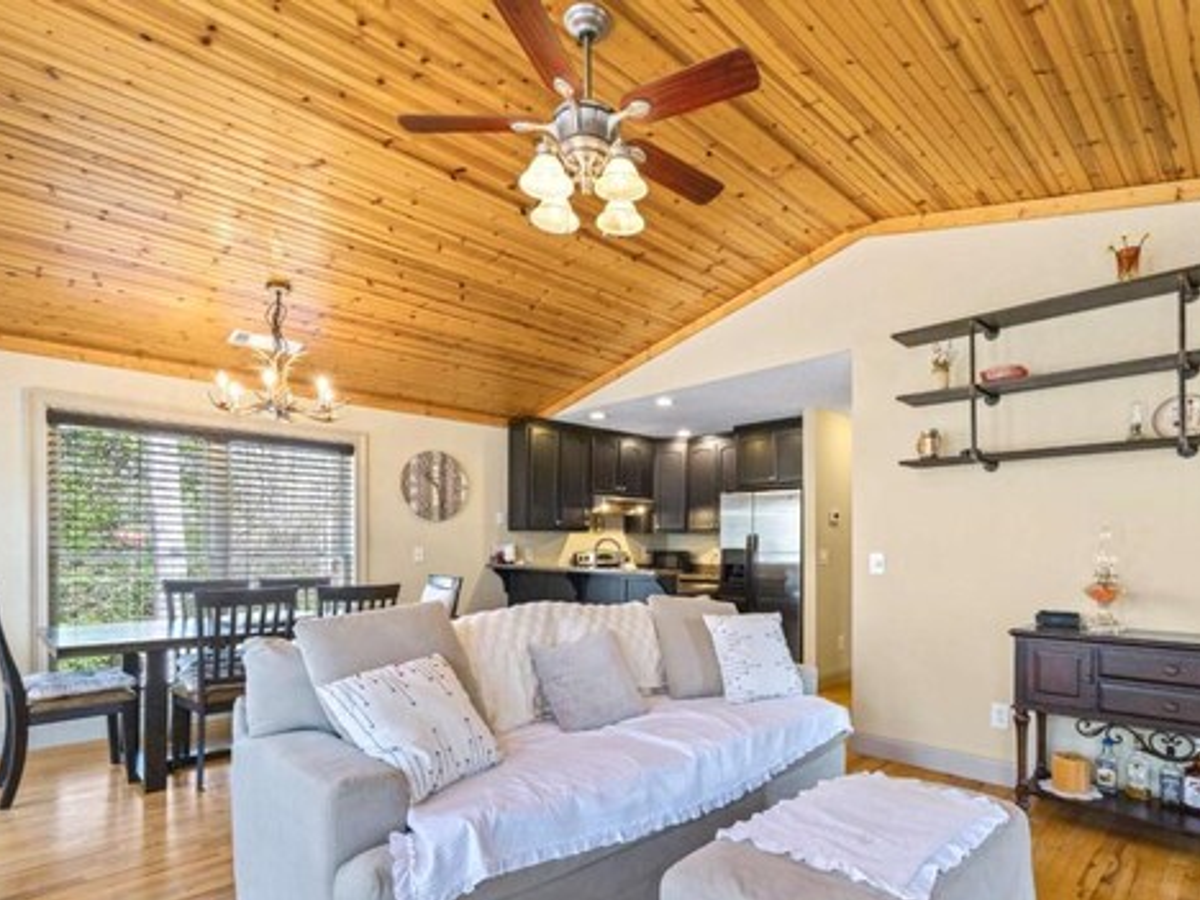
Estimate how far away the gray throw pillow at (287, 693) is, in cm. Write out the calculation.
Endpoints: (279, 638), (279, 734)
Actual span ≈ 30.8 cm
Span in the image = 734 - 638 = 96 px
Focal length ≈ 680 px
Depth = focal length · actual span / span in the image = 680 · 30.8 / 96 = 218.2 cm
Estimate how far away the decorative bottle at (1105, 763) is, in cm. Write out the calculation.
Endpoints: (1107, 732), (1107, 796)
Actual span ≈ 29.7 cm
Span in the image = 796 - 732 = 64 px
Depth = focal length · actual span / span in the image = 680 · 29.7 / 64 = 315.6 cm
